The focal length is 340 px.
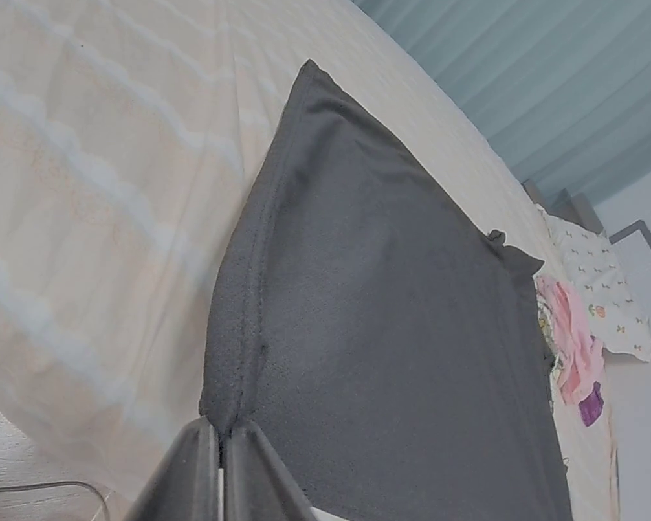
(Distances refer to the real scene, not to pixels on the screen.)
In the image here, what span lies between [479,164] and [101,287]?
985 millimetres

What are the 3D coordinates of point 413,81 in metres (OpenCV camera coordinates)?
(0.266, -0.482, 0.889)

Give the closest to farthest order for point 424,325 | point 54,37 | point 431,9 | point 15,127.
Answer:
point 15,127 < point 54,37 < point 424,325 < point 431,9

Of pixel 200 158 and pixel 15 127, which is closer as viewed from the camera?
pixel 15 127

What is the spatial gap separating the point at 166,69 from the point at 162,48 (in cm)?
3.2

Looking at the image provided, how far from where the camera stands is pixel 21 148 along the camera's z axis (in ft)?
0.38

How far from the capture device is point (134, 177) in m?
0.16

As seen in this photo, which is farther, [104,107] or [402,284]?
[402,284]

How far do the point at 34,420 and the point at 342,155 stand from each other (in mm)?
331

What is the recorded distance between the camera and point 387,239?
33.1 centimetres

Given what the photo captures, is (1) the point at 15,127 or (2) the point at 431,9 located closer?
(1) the point at 15,127

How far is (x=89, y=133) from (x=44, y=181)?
4.4 cm

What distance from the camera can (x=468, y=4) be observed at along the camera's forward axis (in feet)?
4.13

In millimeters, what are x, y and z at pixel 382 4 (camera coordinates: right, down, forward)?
(326, -1118, 1315)

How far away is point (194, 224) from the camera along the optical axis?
6.84 inches

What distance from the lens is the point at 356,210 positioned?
315 millimetres

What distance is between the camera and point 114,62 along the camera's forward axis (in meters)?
0.18

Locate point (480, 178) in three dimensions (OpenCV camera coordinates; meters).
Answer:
(0.384, -0.190, 0.814)

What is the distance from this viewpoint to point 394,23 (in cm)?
136.7

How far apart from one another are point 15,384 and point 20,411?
0.03m

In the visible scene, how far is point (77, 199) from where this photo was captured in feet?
0.43

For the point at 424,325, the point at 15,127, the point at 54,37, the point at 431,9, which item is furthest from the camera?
the point at 431,9

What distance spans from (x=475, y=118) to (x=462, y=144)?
926mm
